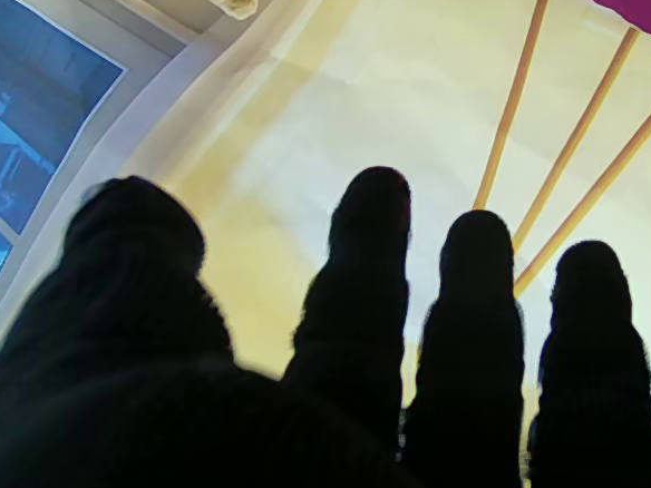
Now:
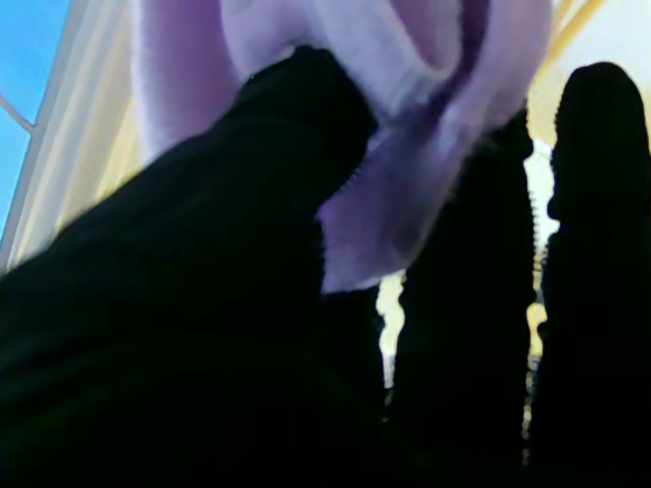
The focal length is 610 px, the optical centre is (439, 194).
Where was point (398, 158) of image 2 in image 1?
out of view
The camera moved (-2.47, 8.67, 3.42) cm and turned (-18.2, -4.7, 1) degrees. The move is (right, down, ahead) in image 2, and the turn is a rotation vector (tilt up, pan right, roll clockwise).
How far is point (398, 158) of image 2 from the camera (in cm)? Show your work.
In image 1: out of view, so can't triangulate
Estimated depth: about 10.9 cm
